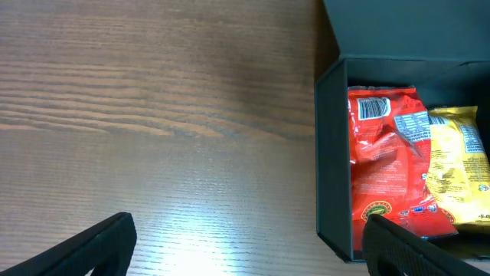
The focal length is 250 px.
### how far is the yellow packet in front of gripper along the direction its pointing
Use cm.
around 14.2 centimetres

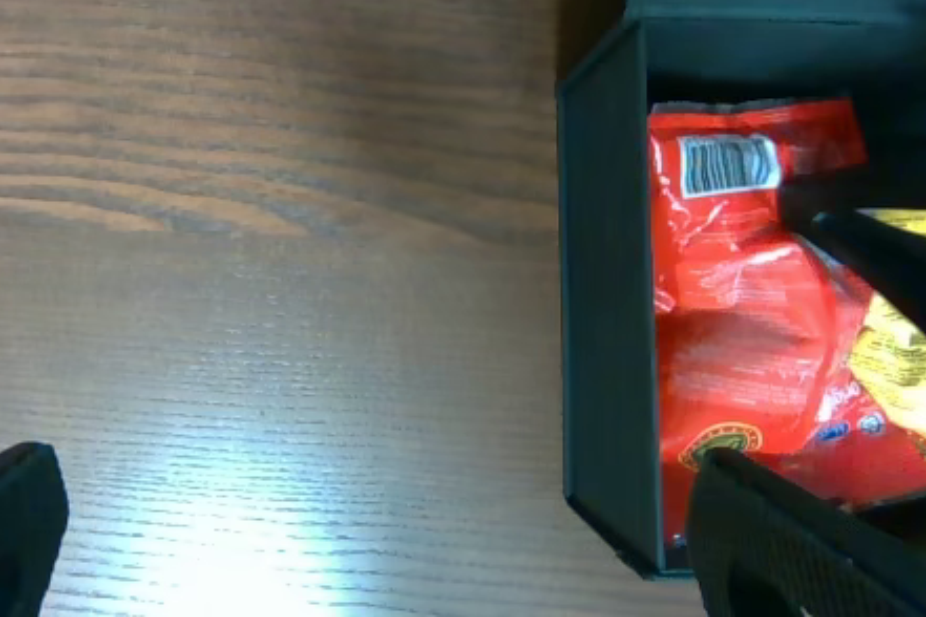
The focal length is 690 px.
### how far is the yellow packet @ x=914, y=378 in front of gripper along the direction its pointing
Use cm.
around 12.9 centimetres

